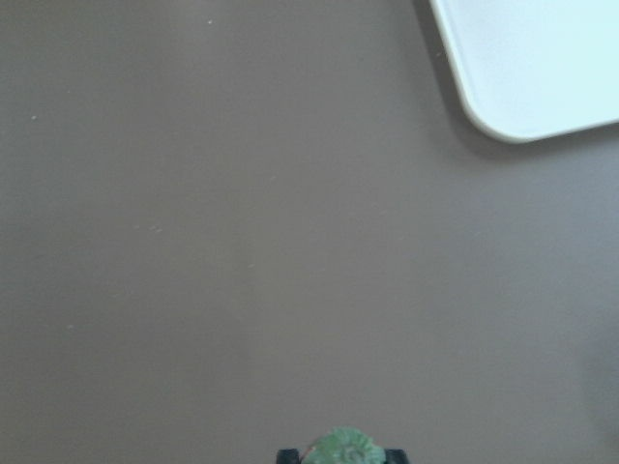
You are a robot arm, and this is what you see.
Question: Estimate, in the real 3D scene, the distance from pixel <340, 404> to pixel <118, 226>. Use inches. Number only.
Answer: 6.5

Question: Estimate, in the real 3D scene, the distance from pixel <356, 159> to pixel <131, 94>. Use inches. Number only.
Answer: 5.8

Question: Estimate, in the real 3D scene, the distance from pixel <69, 279> to pixel <301, 129>. Use inches. Number only.
Answer: 6.5

Question: distance from camera to pixel <69, 279>? Use inches. Number only.
Answer: 10.1

Question: What's the depth to pixel <301, 129>? Use inches. Number only.
Answer: 11.3

